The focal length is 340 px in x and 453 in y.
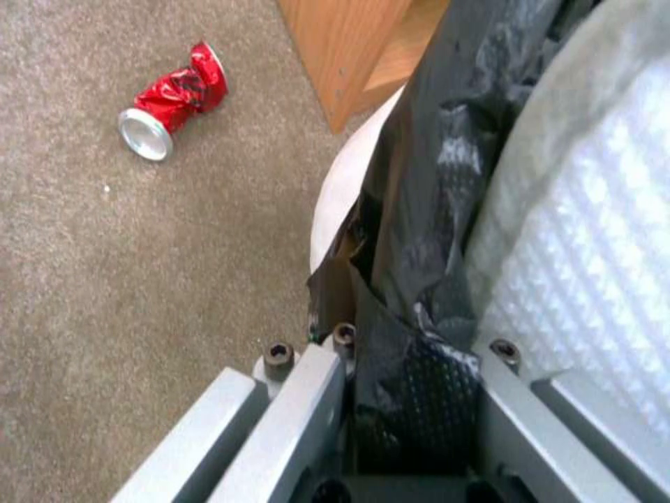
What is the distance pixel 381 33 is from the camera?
0.366 m

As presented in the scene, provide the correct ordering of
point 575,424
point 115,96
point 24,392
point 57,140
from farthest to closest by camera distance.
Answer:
point 115,96, point 57,140, point 24,392, point 575,424

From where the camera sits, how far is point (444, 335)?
7.9 centimetres

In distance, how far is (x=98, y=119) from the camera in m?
0.368

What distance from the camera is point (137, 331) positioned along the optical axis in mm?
338

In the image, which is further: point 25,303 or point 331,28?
point 331,28

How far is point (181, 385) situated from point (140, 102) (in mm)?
224

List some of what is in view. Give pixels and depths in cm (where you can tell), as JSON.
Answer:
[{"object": "crushed red can", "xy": [171, 102], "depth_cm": 36.5}, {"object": "bin", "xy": [343, 196]}]

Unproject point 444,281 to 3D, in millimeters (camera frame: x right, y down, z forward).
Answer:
(26, 5, 78)

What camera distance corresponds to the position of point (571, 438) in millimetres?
68

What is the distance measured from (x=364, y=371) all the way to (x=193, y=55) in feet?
1.251

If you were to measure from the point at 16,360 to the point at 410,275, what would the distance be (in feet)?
1.222

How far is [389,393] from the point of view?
0.267 ft

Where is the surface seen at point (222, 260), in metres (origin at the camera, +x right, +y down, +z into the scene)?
(-0.125, 0.007, 0.387)

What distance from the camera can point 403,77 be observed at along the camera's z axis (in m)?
0.472

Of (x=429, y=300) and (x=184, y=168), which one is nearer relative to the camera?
(x=429, y=300)

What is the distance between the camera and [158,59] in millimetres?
411

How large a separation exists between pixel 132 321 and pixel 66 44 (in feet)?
0.806
